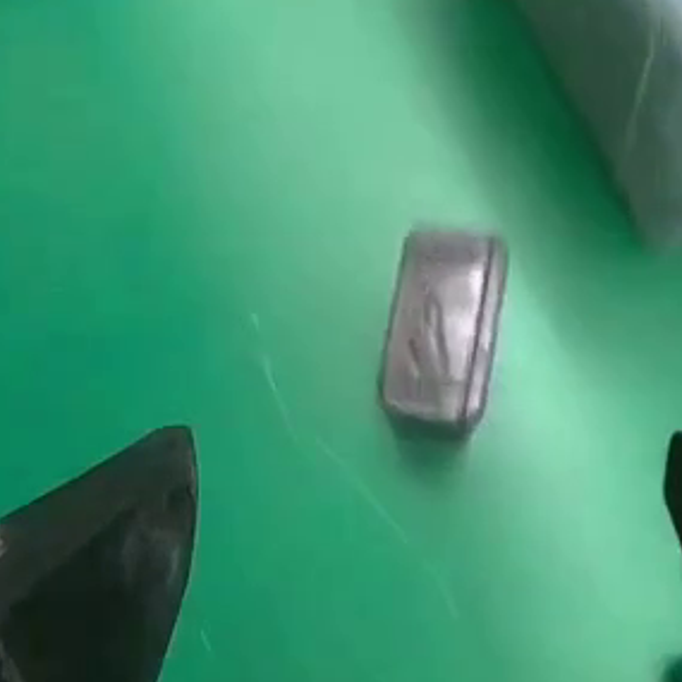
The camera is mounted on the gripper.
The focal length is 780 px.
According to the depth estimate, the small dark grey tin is 22.5 centimeters from the camera.
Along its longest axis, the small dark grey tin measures 5.9 centimeters.
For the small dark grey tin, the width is 3.1 centimeters.
